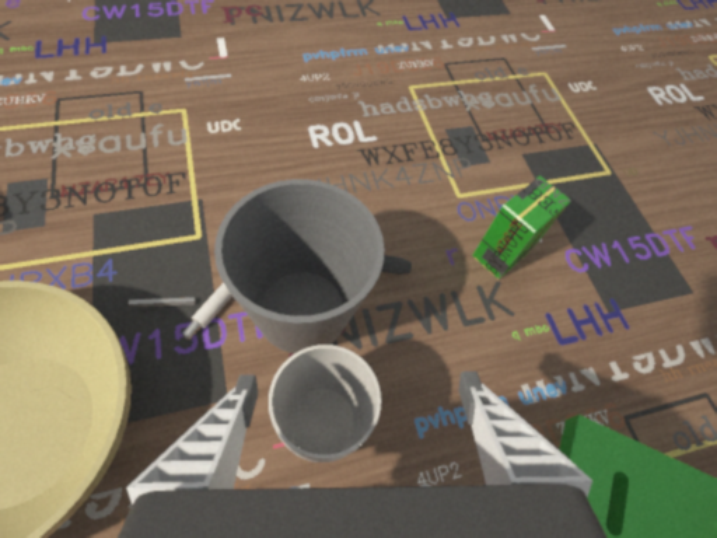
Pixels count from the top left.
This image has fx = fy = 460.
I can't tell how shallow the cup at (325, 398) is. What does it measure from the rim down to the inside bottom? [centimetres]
5.2 centimetres

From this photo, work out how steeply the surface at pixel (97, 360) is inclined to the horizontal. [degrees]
43°

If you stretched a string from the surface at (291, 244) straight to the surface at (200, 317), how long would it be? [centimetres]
6.6 centimetres

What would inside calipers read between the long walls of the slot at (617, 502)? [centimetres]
0.8 centimetres

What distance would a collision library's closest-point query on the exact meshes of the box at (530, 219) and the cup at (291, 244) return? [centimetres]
8.3 centimetres

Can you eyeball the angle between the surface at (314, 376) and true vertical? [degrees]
9°

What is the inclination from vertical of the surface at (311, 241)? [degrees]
9°

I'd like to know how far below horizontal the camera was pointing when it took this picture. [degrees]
60°

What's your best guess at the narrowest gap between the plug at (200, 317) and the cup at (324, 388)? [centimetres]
6.6 centimetres

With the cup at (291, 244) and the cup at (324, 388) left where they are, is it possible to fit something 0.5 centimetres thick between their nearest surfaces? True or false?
true

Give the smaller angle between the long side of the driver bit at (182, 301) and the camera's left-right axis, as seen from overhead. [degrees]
5°

